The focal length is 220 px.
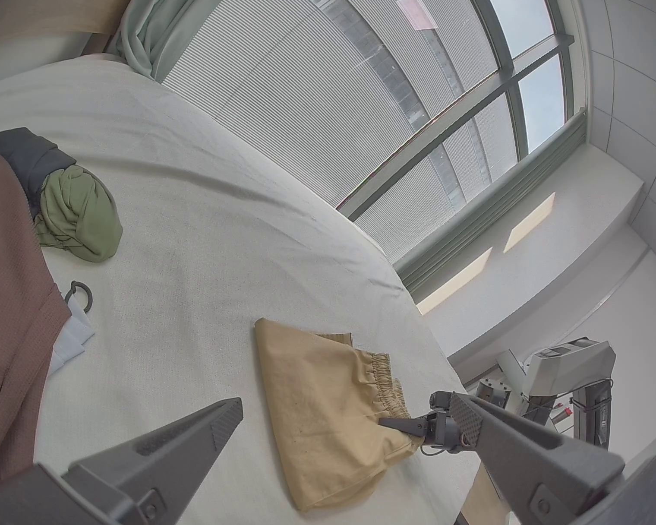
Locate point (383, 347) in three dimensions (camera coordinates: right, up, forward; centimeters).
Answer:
(14.6, -22.3, 55.4)

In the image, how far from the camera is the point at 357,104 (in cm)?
113.0

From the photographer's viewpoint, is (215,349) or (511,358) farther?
(511,358)

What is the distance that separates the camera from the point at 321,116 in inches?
44.48

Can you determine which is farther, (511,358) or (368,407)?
(511,358)

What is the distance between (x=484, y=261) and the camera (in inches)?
71.65

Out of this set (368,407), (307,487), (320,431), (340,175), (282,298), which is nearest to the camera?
(307,487)

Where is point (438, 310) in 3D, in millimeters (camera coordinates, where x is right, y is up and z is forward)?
(1063, -446, 1976)

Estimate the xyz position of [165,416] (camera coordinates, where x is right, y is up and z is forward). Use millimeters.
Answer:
(-152, -135, 150)

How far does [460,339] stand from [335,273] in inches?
67.47

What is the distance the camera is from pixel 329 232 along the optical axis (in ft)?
3.063

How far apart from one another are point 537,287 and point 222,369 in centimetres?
222.7

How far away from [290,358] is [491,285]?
2.085 m

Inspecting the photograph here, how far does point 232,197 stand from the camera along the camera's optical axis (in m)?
0.510

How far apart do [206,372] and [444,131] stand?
64.54 inches

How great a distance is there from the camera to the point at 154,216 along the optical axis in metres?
0.296

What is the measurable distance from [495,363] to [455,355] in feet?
1.858

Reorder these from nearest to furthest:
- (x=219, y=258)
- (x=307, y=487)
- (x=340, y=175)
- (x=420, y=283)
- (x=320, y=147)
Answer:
(x=307, y=487)
(x=219, y=258)
(x=320, y=147)
(x=340, y=175)
(x=420, y=283)

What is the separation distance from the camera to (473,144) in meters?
1.377

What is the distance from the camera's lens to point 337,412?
0.258m

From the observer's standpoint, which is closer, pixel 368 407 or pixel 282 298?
pixel 368 407

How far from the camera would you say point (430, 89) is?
1.137 m

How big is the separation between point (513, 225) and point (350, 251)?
6.062ft
